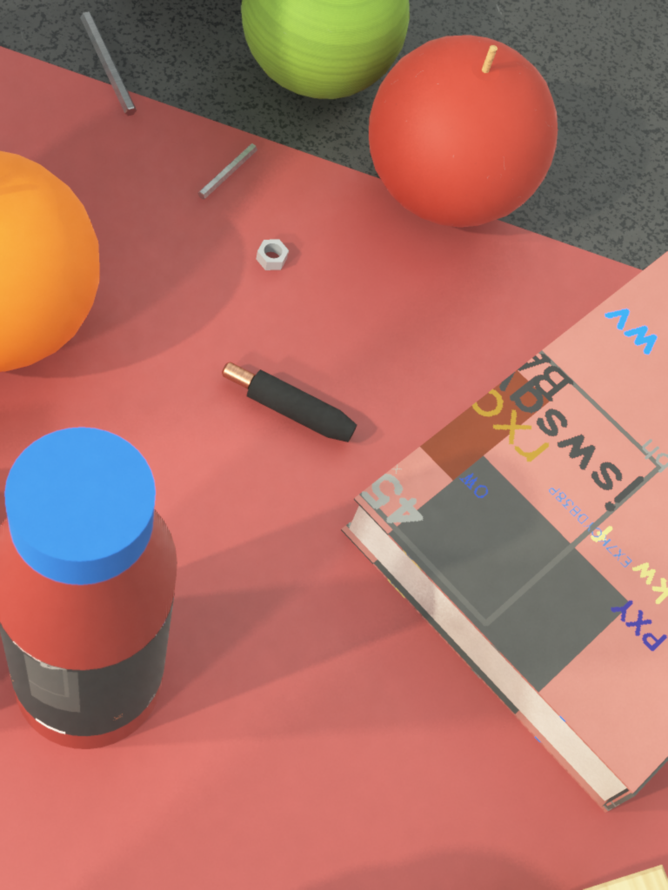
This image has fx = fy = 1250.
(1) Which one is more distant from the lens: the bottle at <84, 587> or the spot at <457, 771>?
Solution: the spot at <457, 771>
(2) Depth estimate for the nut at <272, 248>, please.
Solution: around 443 millimetres
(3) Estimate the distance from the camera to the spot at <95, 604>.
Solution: around 267 millimetres
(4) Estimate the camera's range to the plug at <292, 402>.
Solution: around 407 millimetres
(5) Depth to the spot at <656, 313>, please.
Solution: around 429 millimetres
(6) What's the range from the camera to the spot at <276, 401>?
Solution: around 408 millimetres
